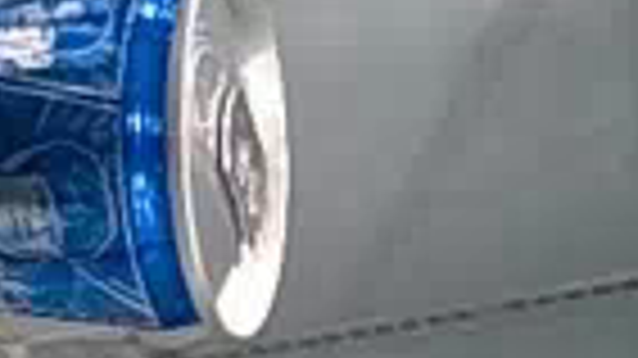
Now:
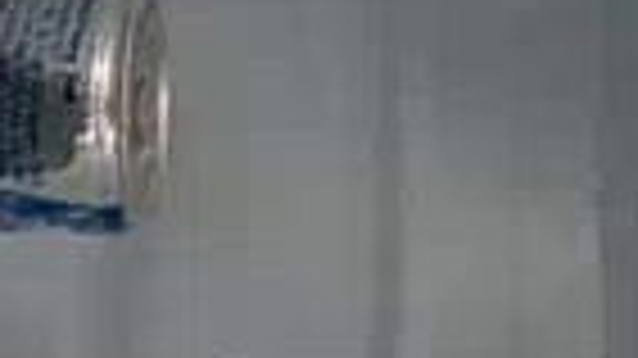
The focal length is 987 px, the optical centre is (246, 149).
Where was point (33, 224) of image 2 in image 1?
out of view
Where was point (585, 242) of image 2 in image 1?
out of view
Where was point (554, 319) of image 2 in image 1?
out of view
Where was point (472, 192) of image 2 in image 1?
out of view
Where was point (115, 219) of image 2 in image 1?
out of view
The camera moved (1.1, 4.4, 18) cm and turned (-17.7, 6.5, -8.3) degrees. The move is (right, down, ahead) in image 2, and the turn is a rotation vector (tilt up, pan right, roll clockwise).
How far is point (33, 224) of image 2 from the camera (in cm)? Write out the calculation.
Match in image 1: out of view, so can't triangulate
Depth by eye ≈ 20.2 cm
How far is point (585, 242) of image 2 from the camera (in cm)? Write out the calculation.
Match in image 1: out of view, so can't triangulate
Depth by eye ≈ 33.3 cm
